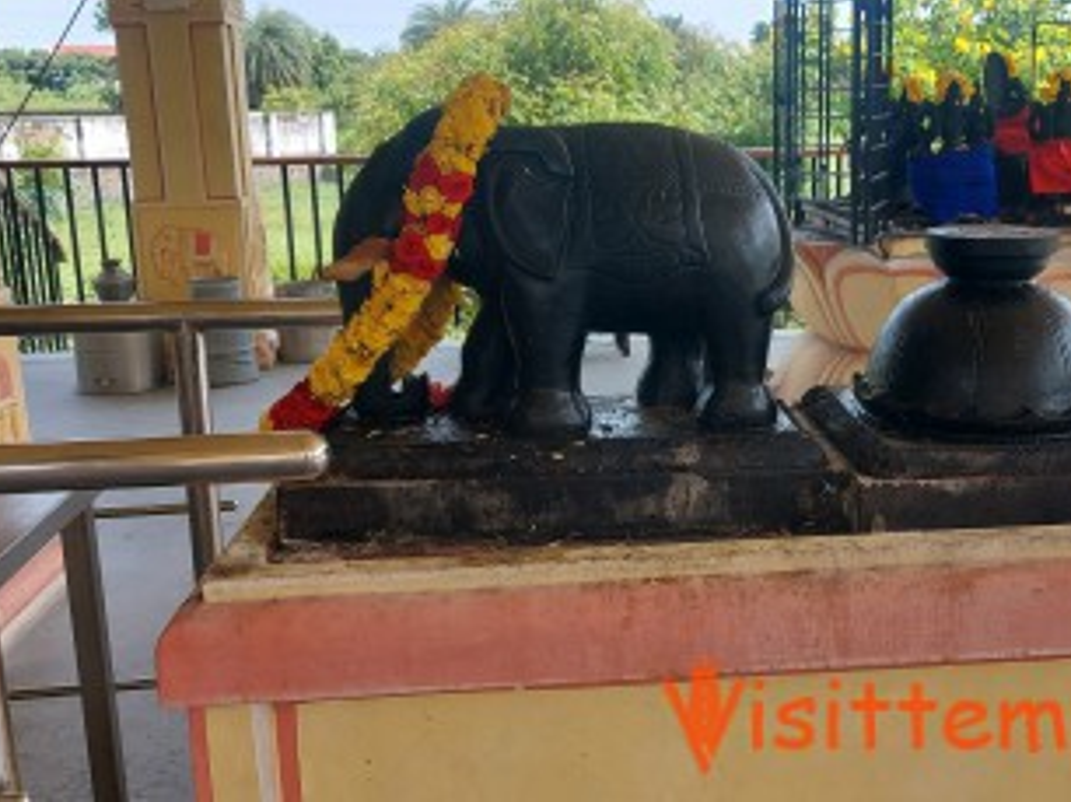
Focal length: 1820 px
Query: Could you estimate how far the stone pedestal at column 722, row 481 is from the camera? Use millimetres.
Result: It's about 2616 mm away.
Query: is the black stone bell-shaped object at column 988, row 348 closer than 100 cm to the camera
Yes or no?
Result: no
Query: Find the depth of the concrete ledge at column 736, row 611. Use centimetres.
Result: The depth is 246.7 cm.
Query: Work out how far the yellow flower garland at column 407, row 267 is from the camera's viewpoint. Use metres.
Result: Looks like 2.582 m.
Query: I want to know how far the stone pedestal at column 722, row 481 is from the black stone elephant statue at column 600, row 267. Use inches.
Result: I get 14.2 in.
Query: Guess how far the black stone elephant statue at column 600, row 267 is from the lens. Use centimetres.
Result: The camera is 266.5 cm from the black stone elephant statue at column 600, row 267.
